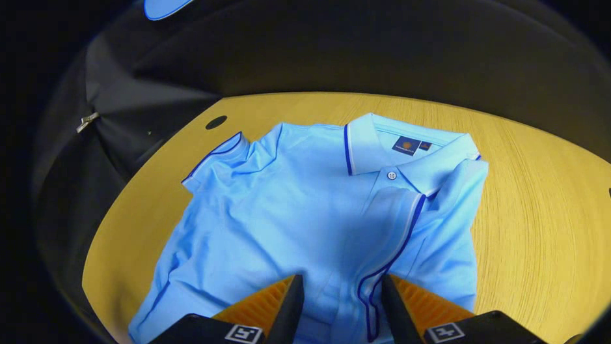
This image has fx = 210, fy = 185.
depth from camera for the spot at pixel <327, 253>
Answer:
Maybe 16 centimetres.
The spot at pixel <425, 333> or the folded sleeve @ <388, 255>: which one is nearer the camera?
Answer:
The spot at pixel <425, 333> is nearer.
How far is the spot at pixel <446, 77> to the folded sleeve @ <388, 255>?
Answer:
It comes to 30 centimetres.
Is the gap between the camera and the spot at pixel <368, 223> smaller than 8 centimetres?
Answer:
Nope.
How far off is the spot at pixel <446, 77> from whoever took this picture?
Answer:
The depth is 24 centimetres.
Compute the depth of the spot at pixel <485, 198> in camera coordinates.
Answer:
About 15 centimetres from the camera.
